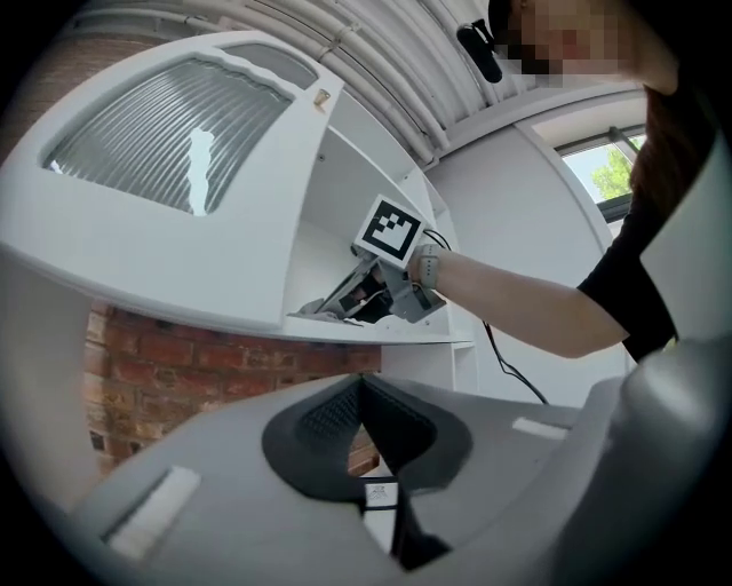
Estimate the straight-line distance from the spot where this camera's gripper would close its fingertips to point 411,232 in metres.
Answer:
0.147

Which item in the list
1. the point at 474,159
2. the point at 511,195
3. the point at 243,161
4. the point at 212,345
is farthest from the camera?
the point at 474,159

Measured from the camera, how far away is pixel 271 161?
120 millimetres

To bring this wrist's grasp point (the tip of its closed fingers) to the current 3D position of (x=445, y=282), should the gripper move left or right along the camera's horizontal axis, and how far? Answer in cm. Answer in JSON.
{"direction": "right", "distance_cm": 9.7}

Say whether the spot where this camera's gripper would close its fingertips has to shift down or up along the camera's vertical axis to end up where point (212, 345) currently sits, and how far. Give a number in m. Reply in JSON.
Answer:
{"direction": "down", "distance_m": 0.060}

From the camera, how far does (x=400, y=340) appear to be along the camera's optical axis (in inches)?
8.80

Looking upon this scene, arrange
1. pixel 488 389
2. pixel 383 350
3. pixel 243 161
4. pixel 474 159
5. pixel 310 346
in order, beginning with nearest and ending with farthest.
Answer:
pixel 243 161
pixel 310 346
pixel 383 350
pixel 488 389
pixel 474 159

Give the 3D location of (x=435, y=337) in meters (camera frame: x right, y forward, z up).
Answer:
(0.135, 0.310, -0.088)

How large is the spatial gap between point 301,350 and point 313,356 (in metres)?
0.043

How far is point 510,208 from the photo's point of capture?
858 millimetres

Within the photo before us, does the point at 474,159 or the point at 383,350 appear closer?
the point at 383,350

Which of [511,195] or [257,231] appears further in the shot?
[511,195]

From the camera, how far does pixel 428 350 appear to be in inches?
16.59

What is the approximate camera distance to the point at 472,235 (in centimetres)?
100.9

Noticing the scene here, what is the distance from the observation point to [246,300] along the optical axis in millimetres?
93

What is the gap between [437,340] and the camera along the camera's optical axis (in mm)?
315

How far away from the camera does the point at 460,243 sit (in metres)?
1.060

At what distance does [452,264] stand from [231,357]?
45.1cm

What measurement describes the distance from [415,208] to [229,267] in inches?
17.12

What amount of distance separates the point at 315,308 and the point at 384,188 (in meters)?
0.302

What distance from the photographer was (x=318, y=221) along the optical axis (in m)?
0.453

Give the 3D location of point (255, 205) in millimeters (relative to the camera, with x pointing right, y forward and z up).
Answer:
(-79, 106, 63)

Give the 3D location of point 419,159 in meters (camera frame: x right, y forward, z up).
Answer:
(0.433, 1.136, 1.039)

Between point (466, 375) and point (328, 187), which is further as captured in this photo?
point (466, 375)

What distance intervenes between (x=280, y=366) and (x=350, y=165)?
0.479 meters

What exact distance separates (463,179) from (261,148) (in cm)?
154.8

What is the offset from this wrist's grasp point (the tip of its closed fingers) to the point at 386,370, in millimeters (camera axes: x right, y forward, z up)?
(59, 396, -193)
